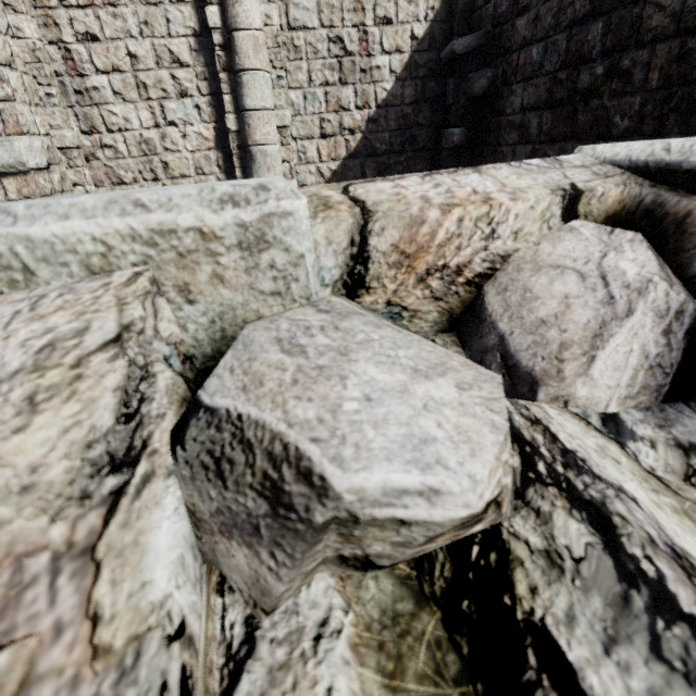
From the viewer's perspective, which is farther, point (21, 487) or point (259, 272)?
point (259, 272)

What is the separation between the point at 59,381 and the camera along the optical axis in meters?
0.36

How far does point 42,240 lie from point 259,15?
8.62m

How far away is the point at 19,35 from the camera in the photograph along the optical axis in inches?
237

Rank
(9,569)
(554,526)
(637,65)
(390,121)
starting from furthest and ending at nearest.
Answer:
1. (390,121)
2. (637,65)
3. (554,526)
4. (9,569)

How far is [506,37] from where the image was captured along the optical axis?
633cm

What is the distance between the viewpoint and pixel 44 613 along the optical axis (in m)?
0.23

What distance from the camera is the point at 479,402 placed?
16.3 inches

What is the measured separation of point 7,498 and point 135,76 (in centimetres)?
934

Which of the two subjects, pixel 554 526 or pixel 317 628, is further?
pixel 554 526

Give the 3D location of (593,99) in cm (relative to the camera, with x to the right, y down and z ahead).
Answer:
(345, -349, 489)

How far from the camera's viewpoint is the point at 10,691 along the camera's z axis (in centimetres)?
20

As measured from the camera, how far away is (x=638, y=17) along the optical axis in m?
4.19

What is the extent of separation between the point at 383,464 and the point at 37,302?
49 cm

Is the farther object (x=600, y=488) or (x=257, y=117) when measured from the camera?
(x=257, y=117)

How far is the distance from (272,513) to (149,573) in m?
0.12

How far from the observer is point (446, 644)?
338 millimetres

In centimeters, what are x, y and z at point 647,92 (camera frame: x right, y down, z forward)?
(364, -310, 423)

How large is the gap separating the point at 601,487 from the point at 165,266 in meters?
0.67

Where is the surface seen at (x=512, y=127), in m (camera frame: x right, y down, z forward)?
(3.07, -4.10, 6.48)

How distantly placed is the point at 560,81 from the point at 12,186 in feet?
29.9

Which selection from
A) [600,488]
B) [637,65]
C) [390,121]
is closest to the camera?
[600,488]

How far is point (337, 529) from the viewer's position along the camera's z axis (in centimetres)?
34
